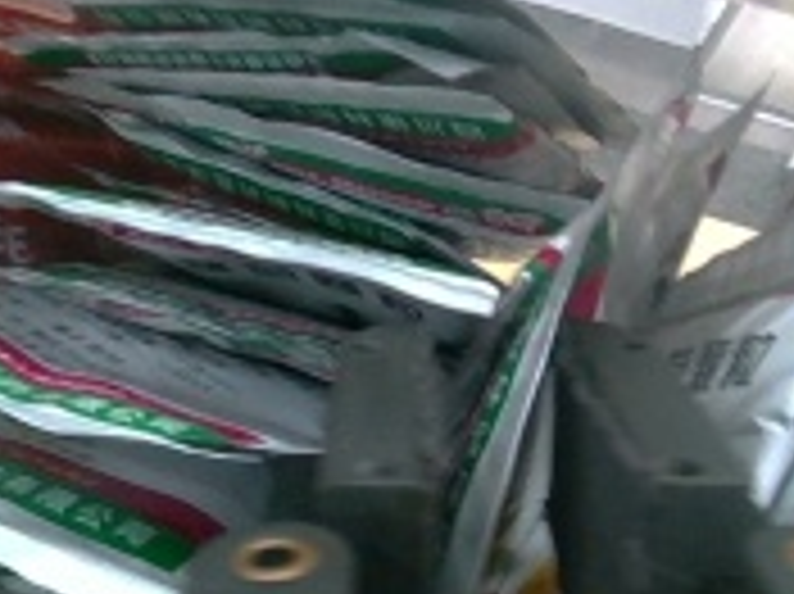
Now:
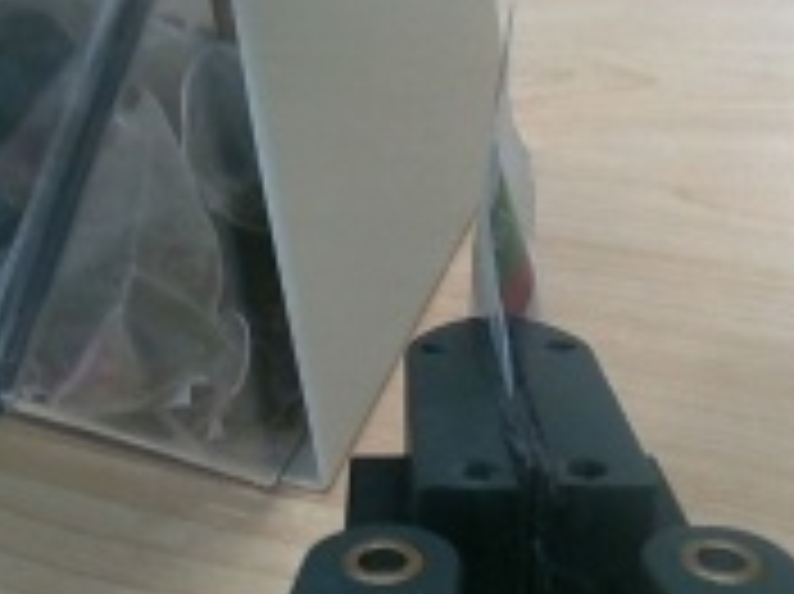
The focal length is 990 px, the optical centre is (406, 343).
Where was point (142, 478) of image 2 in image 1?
out of view
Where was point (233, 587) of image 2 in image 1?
out of view
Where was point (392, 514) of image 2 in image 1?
on the gripper
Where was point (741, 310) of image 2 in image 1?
out of view
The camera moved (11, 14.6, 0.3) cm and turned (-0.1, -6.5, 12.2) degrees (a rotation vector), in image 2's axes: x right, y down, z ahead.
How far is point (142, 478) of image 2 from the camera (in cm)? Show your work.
Same point in image 1: out of view, so can't triangulate
Depth by eye ≈ 22.2 cm
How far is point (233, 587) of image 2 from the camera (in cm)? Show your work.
Same point in image 1: out of view, so can't triangulate
Depth by eye ≈ 19.9 cm
